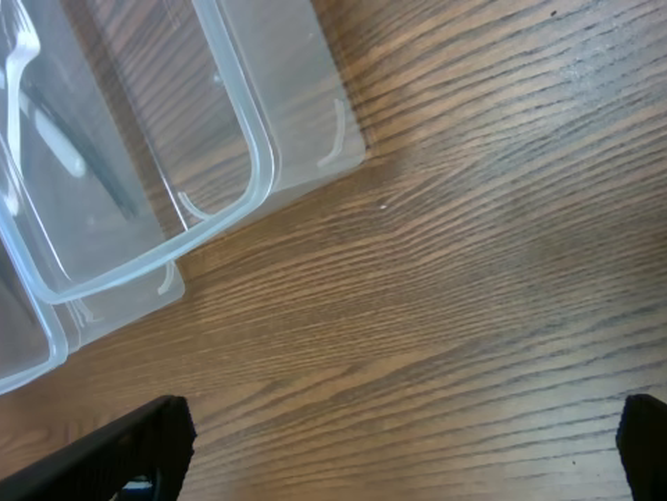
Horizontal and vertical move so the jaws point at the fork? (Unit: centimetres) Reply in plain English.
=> 30.1 centimetres left and 8.9 centimetres up.
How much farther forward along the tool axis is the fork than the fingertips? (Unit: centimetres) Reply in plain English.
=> Still 31.8 centimetres.
